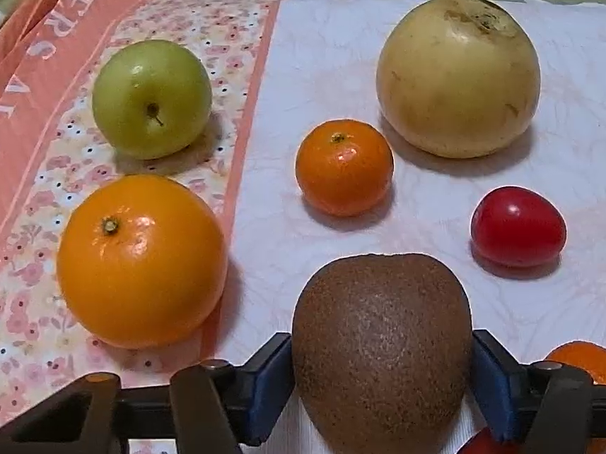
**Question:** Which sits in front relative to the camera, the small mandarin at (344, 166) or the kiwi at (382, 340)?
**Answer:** the kiwi

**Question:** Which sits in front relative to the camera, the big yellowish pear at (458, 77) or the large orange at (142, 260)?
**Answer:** the large orange

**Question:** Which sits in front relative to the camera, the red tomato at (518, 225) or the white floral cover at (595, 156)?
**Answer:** the red tomato

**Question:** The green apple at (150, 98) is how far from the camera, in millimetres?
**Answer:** approx. 195 millimetres

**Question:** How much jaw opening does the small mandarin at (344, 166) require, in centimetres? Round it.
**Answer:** approx. 4 centimetres

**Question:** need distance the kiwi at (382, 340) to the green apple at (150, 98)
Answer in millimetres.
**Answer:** approx. 140 millimetres

